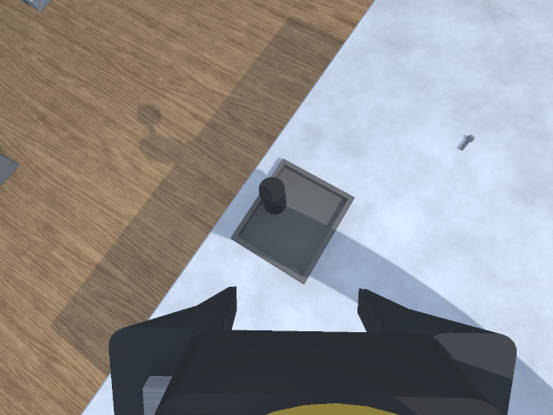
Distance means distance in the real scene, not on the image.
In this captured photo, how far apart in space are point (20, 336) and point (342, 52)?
126.0 centimetres

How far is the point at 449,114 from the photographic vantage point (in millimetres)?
367

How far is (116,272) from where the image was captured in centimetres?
107.2

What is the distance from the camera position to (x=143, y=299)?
40.97 inches

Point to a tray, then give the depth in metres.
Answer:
[296, 225], 0.339 metres

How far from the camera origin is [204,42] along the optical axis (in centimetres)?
131.9

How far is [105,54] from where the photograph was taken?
133.5 centimetres

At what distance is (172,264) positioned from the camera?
1.067 meters

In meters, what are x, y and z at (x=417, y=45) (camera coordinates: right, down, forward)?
(0.173, -0.199, 0.396)

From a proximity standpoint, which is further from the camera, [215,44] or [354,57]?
[215,44]

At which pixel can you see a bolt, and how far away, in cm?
[467,141], 35.0 cm

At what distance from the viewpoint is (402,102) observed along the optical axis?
0.375 metres

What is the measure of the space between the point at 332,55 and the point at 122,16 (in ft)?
3.015

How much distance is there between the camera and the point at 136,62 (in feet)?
4.307

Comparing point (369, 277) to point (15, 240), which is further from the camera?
point (15, 240)

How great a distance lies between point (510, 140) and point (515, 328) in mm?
196

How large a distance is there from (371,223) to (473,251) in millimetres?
102

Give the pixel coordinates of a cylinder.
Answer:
(273,195)

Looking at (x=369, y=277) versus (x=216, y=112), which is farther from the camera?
(x=216, y=112)

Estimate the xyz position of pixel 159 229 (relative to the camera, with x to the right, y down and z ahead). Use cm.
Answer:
(-40.1, 7.7, 110.4)
